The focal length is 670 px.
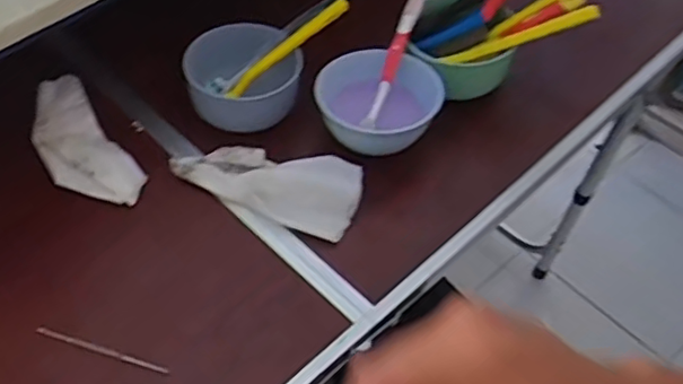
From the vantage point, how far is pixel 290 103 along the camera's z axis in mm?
645

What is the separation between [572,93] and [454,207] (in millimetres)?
385

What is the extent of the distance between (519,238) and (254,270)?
78.3 centimetres

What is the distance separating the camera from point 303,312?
0.53 meters

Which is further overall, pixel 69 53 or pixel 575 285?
pixel 575 285

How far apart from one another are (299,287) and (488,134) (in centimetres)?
26.3

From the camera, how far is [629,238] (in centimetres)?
135.1

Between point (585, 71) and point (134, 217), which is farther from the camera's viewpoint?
point (585, 71)

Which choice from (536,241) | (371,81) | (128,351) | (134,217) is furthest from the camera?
(536,241)

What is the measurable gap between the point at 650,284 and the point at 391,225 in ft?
3.00

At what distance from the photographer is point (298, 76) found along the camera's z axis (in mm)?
642

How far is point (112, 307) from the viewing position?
0.53 metres

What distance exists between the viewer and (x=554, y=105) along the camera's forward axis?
0.70m

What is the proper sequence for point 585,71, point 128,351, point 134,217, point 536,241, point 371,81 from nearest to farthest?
point 128,351 < point 134,217 < point 371,81 < point 585,71 < point 536,241

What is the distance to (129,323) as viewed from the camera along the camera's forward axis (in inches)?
20.49

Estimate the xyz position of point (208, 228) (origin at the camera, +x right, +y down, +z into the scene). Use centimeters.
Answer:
(-11.7, 3.2, 57.5)

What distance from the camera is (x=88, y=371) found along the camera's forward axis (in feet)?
1.62

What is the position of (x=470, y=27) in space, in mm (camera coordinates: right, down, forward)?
(119, -156, 668)

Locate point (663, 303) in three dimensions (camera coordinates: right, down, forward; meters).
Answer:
(0.584, 0.207, 1.322)

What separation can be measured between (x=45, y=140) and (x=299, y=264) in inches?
10.90

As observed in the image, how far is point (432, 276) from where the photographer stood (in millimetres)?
547

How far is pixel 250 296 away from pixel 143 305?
0.09 meters
